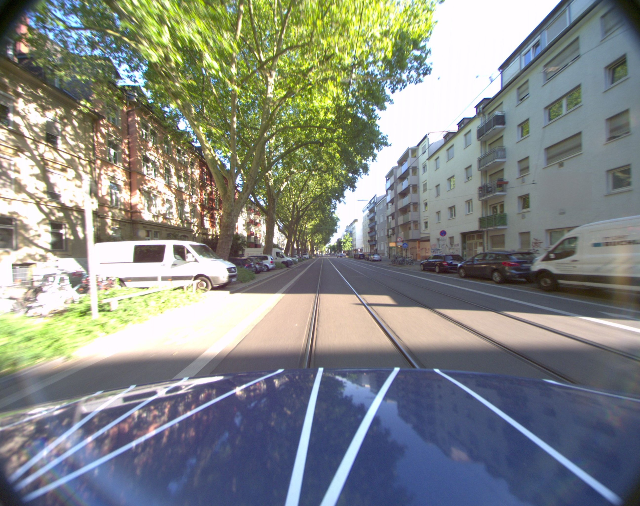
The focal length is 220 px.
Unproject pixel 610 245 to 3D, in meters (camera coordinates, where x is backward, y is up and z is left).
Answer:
(-6.50, 0.30, -8.35)

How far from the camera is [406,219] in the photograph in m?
36.4

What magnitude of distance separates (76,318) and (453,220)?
96.5 ft

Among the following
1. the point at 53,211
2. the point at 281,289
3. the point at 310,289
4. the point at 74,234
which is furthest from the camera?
the point at 74,234

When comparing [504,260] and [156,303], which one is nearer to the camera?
[156,303]

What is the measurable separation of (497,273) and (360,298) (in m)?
7.73

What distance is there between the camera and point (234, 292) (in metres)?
10.5

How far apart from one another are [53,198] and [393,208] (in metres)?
42.4

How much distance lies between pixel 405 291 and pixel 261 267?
12.9 m

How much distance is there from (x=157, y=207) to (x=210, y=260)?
1772 cm

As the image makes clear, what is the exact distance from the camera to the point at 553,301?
7.49 metres

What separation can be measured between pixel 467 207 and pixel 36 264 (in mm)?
33181

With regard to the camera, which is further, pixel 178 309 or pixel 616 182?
pixel 616 182

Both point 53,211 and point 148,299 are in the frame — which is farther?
point 53,211

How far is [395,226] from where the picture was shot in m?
41.9

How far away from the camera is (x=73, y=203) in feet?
51.0

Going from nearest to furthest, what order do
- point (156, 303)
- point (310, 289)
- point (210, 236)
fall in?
point (156, 303)
point (310, 289)
point (210, 236)

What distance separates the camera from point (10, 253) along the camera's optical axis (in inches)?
487

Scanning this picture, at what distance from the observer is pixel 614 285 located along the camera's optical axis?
6.43 meters

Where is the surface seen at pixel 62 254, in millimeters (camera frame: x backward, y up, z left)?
(-14763, 68, 17015)

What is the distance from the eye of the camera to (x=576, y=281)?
7364 millimetres

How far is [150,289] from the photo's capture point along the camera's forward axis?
9386 mm

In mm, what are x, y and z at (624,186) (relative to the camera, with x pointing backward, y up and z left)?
(-11122, 3416, -15002)
